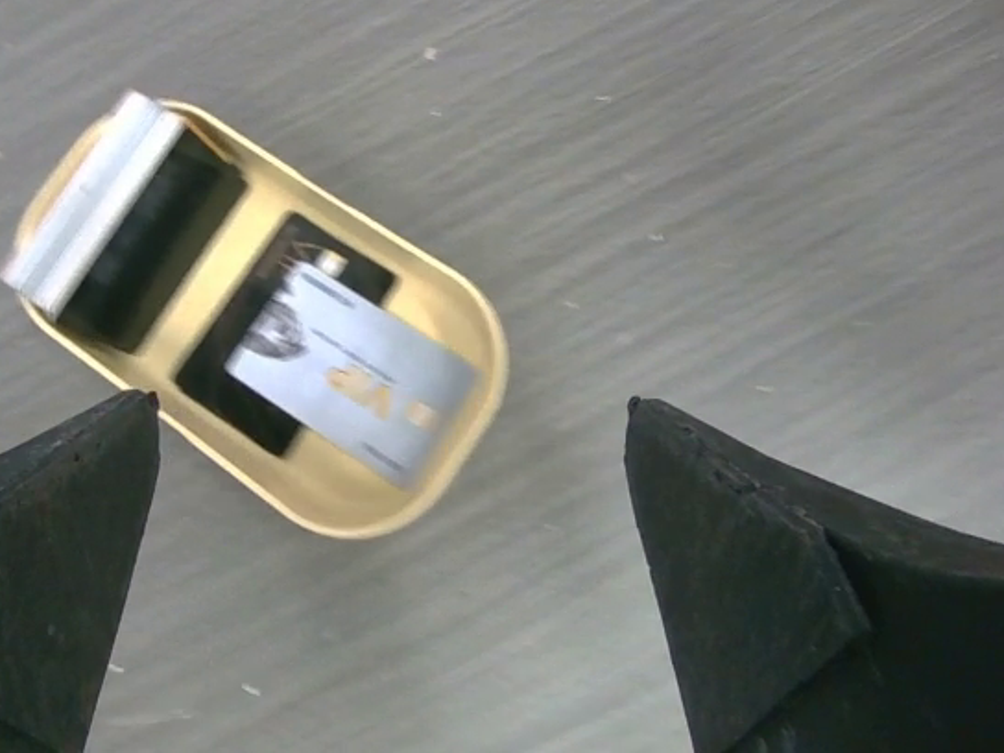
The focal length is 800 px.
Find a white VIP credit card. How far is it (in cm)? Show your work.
Location: (331, 357)
Endpoints: (263, 313), (444, 431)
Size in pixels = √((444 - 263)² + (431 - 313)²) = 216 px
True size ≈ 8.7 cm
Distance from the camera = focal length · true size / size in pixels = 800 · 8.7 / 216 = 32.2 cm
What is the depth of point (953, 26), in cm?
31.5
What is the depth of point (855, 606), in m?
0.074
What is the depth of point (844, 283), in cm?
30.2
